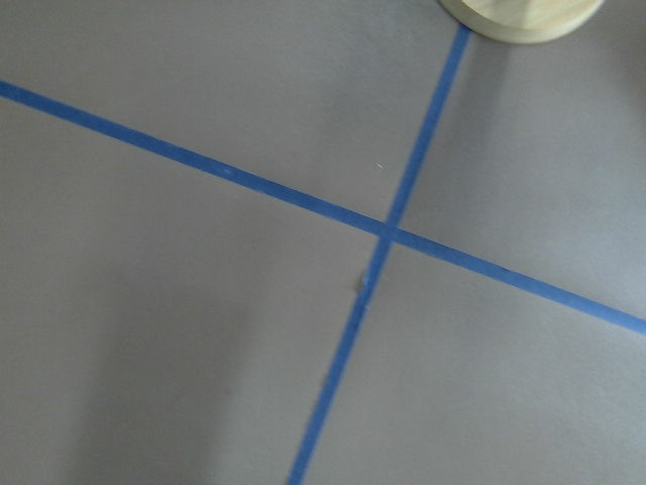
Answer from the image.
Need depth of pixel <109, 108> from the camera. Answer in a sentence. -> The distance from the camera to pixel <109, 108> is 0.312m.
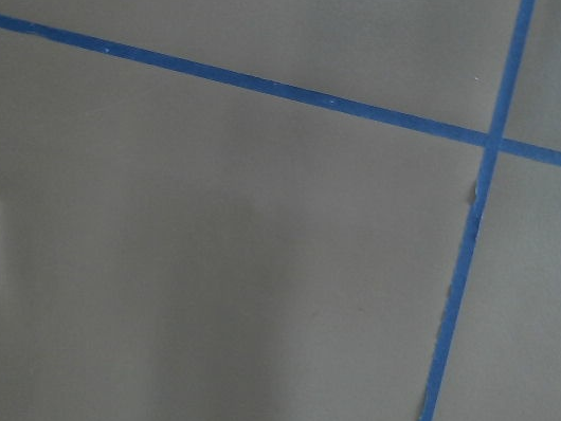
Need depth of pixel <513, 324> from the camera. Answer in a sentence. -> The distance from the camera to pixel <513, 324> is 0.346m.
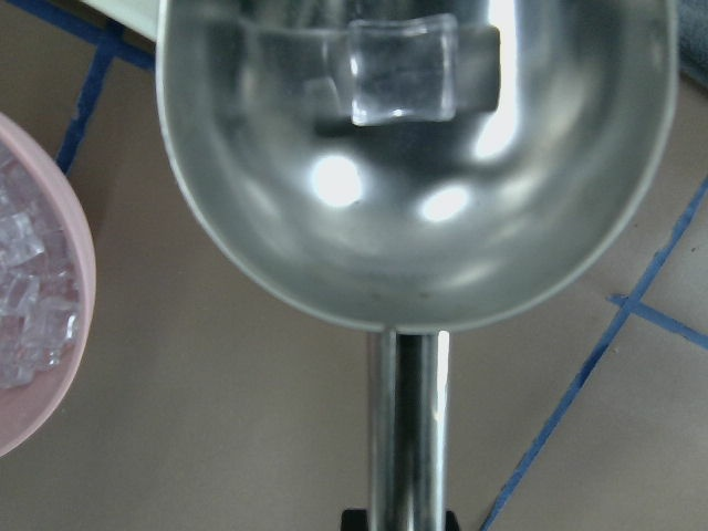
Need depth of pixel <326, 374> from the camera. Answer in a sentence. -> The distance from the camera to pixel <326, 374> is 0.368m.
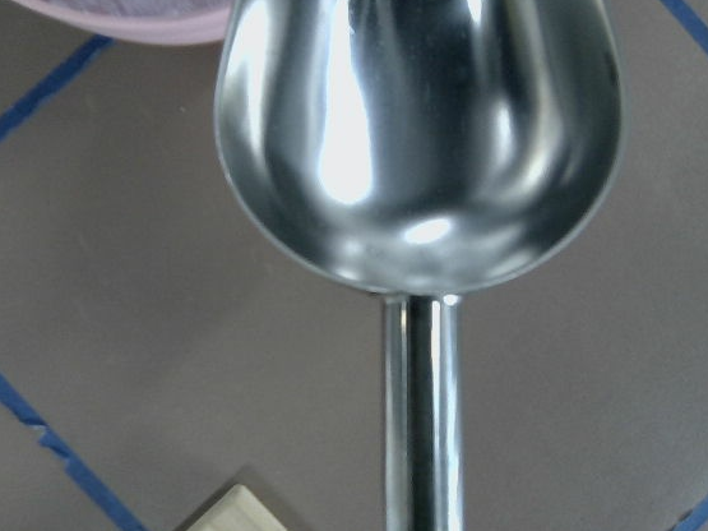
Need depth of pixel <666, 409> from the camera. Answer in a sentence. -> The distance from the camera to pixel <666, 409> is 0.313m.
